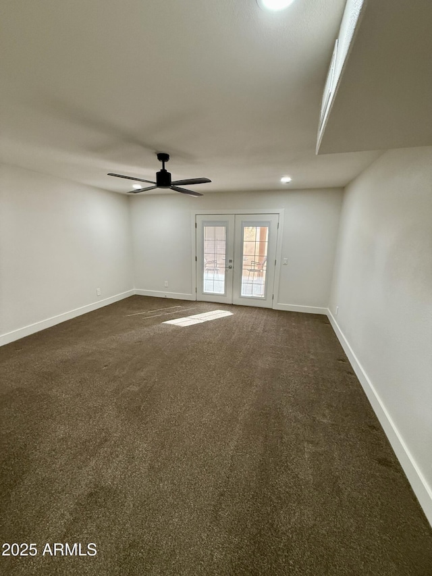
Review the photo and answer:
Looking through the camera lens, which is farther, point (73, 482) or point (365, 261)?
point (365, 261)

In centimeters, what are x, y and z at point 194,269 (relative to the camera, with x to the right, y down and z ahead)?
(-48, -43, 510)

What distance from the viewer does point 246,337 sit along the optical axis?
3.40 m

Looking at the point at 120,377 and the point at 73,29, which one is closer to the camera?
the point at 73,29

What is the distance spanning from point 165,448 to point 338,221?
4.29m

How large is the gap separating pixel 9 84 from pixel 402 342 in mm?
3119

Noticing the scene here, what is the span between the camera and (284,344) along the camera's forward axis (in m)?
3.20

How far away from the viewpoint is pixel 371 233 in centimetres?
248

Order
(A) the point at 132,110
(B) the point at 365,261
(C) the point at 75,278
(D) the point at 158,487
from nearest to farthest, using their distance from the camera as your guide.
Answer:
1. (D) the point at 158,487
2. (A) the point at 132,110
3. (B) the point at 365,261
4. (C) the point at 75,278

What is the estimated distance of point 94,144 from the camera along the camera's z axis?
2.25 metres

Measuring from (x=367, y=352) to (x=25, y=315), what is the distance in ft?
14.7

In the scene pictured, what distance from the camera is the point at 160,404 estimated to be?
2.03 meters

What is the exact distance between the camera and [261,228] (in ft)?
14.9

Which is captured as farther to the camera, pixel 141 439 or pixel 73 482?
pixel 141 439

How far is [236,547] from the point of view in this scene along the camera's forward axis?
1115 millimetres

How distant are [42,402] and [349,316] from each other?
3.54 m

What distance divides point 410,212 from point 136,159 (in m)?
2.81

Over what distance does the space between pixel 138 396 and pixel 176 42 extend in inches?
98.4

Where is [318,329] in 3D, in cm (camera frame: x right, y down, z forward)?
(171, 69, 374)

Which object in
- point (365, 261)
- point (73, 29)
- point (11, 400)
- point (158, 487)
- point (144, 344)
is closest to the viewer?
point (73, 29)

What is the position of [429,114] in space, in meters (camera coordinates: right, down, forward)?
(1.03, -0.84, 1.08)

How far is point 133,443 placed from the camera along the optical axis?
1.65 m

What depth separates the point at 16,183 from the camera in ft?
10.0
